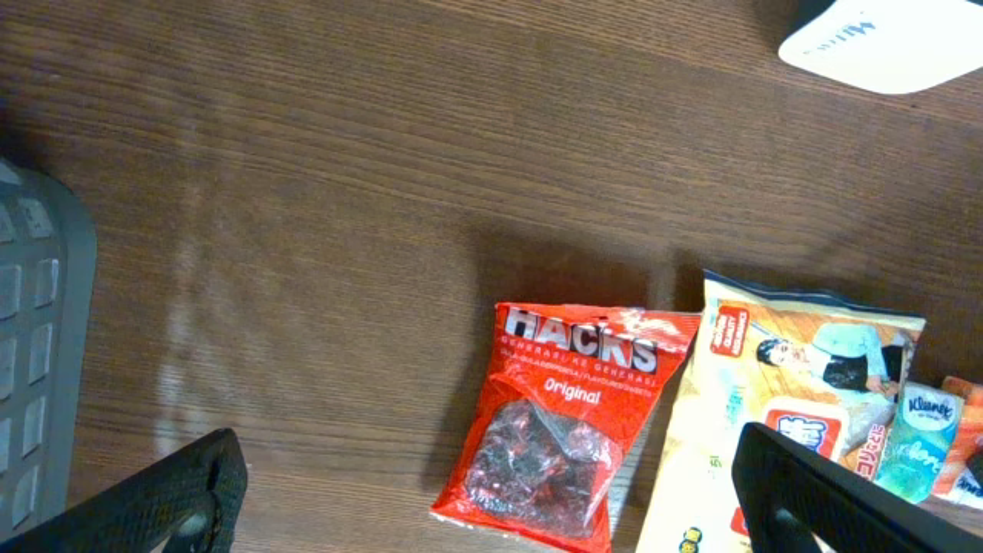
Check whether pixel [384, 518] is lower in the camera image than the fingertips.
Yes.
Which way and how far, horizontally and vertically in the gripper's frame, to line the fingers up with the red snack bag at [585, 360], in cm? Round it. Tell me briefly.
You'd move 5 cm right and 9 cm down.
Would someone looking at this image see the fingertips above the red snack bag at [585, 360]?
No.
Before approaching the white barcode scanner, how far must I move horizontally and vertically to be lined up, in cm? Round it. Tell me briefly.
The move is 20 cm right and 7 cm up.
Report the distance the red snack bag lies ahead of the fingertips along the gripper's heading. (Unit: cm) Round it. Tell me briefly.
Looks like 16 cm.
